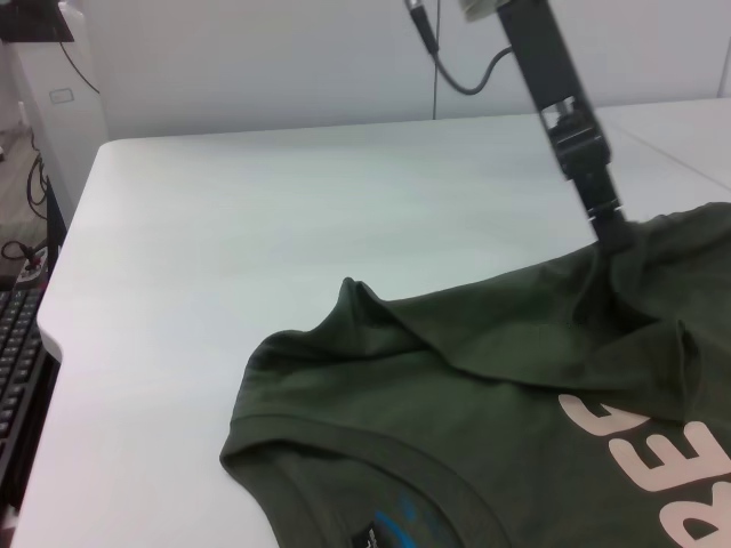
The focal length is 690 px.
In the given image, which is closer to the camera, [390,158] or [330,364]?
[330,364]

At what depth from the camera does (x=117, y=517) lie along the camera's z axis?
0.312m

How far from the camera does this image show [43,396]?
2.254 feet

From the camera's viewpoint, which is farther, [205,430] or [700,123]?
[700,123]

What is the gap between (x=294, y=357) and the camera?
406 millimetres

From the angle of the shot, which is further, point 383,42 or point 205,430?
point 383,42

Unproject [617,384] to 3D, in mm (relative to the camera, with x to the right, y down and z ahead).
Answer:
(133, 59, 381)

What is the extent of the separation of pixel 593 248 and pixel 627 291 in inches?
1.49

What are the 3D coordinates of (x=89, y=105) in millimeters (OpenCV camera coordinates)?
(-608, -367, 1500)

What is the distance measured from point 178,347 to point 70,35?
1.233 meters

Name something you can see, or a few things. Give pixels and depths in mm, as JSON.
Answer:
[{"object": "shirt", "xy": [481, 388], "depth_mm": 388}, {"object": "keyboard", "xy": [17, 364], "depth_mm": 713}]

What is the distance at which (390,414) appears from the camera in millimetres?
368

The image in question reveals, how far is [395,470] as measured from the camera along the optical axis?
0.331m

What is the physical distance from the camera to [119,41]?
75.0 cm

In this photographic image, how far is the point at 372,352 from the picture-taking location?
1.348 feet

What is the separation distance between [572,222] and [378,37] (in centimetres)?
35.4

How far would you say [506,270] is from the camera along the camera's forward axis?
0.518 metres

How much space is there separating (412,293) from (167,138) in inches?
17.26
